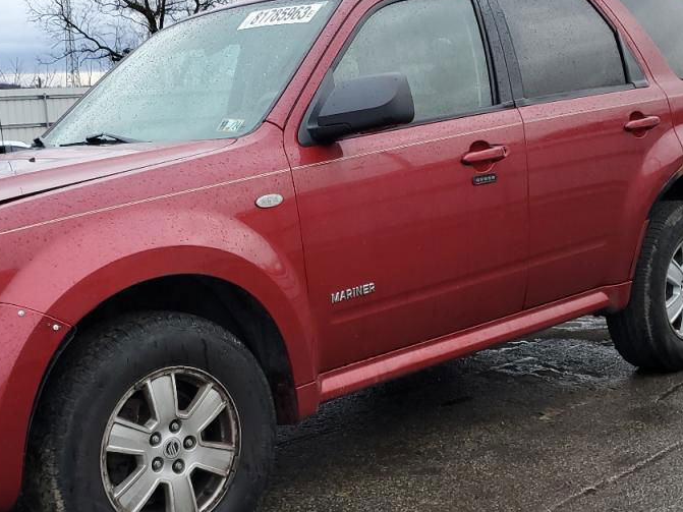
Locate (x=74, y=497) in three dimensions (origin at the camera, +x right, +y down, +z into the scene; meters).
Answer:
(-0.76, 0.69, 2.96)

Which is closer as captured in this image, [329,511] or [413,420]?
[329,511]

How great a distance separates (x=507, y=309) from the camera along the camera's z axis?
4.42 meters

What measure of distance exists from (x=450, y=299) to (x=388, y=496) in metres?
0.78

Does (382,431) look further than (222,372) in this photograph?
Yes

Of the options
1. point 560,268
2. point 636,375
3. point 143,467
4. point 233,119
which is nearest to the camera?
point 143,467

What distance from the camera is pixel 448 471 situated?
4137mm

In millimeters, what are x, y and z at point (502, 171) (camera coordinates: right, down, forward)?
(618, -323, 4233)

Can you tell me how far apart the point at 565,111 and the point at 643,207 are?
651mm

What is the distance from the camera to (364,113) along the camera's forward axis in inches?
138

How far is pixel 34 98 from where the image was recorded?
3516 centimetres

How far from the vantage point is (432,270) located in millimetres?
4004

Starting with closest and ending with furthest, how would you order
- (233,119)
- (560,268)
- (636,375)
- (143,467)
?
(143,467)
(233,119)
(560,268)
(636,375)

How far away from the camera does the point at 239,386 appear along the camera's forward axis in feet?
11.0

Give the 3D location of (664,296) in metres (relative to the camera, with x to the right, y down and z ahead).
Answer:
(1.49, 0.19, 5.10)

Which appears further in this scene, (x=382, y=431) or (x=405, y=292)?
(x=382, y=431)

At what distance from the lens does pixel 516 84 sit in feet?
14.6

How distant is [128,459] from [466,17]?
2289 millimetres

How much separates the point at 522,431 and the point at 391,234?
1261mm

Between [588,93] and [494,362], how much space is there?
1.66 metres

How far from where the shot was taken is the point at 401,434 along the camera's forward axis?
4652 millimetres

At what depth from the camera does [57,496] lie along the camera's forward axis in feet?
9.70

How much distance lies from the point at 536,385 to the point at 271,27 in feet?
7.42
